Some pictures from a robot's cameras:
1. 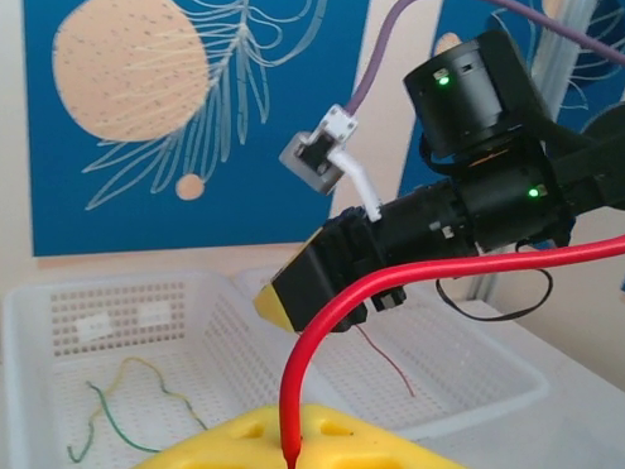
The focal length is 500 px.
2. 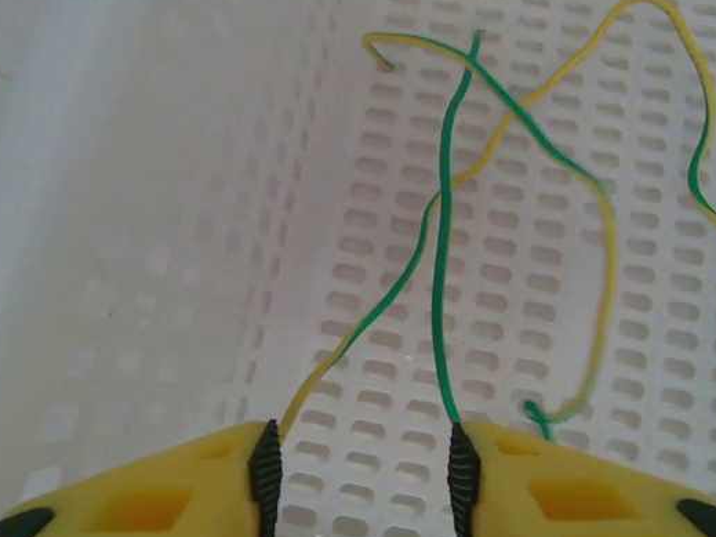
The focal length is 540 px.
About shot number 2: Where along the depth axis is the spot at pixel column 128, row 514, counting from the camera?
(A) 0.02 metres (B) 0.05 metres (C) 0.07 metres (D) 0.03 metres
C
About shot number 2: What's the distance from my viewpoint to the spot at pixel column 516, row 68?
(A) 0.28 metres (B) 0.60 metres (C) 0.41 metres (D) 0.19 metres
D
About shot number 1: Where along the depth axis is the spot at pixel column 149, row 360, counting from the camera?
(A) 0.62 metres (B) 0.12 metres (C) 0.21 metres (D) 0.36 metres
A
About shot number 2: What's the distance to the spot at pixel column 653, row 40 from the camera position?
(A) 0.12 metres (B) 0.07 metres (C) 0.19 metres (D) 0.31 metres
C
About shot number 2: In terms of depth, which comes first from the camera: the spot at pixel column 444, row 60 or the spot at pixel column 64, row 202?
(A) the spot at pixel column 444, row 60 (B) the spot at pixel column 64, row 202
B
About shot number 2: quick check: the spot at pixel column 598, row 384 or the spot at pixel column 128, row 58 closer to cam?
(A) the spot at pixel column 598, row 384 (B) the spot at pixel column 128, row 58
B
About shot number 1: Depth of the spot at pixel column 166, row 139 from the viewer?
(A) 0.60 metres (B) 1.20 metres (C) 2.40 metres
A
